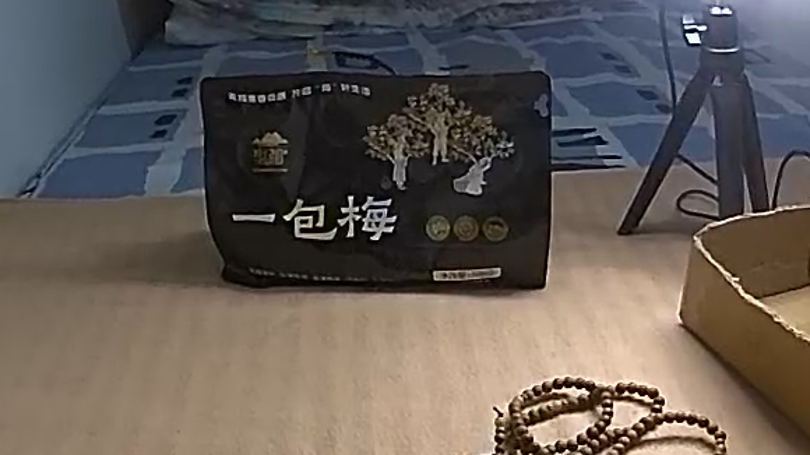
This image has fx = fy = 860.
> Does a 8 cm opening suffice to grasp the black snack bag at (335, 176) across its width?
No
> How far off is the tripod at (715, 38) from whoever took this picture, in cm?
51.0 cm
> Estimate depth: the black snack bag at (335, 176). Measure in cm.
58.1 cm
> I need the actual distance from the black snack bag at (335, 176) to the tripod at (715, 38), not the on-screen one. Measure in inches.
11.0 in
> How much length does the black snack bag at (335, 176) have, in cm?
23.4 cm
